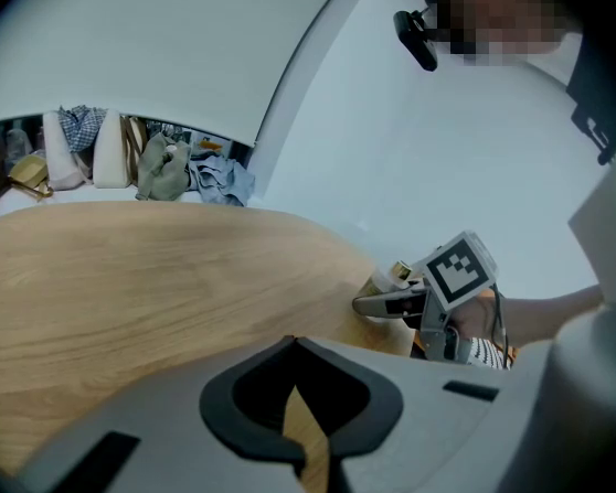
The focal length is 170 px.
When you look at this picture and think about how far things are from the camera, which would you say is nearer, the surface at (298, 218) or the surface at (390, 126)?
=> Looking at the surface at (298, 218) and the surface at (390, 126), what sits nearer the lens is the surface at (298, 218).
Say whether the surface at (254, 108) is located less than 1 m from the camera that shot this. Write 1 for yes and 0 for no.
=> 1
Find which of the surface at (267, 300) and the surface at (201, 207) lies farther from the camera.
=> Of the surface at (267, 300) and the surface at (201, 207), the one sitting further away is the surface at (201, 207).
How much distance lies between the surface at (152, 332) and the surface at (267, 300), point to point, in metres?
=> A string stretched from the surface at (152, 332) to the surface at (267, 300) would measure 0.122 m.
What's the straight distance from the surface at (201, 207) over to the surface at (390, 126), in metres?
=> The distance from the surface at (201, 207) to the surface at (390, 126) is 1.518 m.
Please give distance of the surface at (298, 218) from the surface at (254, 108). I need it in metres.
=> Straight-line distance, the surface at (298, 218) to the surface at (254, 108): 0.638 m.
